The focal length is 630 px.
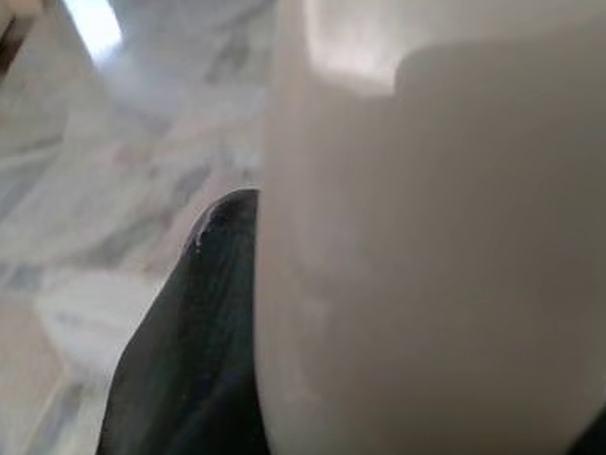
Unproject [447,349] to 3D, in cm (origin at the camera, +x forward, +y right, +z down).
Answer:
(6.6, 1.5, 1.3)

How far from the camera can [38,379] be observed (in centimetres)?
98.1

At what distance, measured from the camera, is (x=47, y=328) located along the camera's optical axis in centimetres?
104.7

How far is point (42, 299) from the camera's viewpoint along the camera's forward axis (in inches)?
43.11

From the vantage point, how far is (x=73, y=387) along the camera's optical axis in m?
0.958

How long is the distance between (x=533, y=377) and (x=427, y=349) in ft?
0.039

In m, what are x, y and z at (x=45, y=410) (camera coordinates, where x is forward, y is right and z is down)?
(0.939, -0.388, 0.276)

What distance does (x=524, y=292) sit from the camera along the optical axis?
63 millimetres

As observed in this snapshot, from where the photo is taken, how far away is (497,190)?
0.199 ft

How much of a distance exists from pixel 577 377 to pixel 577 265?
0.014 meters

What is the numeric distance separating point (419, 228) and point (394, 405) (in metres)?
0.021

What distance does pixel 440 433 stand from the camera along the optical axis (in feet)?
0.233

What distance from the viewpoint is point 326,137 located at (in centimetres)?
6.4

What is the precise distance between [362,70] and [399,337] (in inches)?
1.07

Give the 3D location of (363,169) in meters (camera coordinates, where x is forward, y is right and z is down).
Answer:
(0.062, 0.006, -0.006)

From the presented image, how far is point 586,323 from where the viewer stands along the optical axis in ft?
0.215
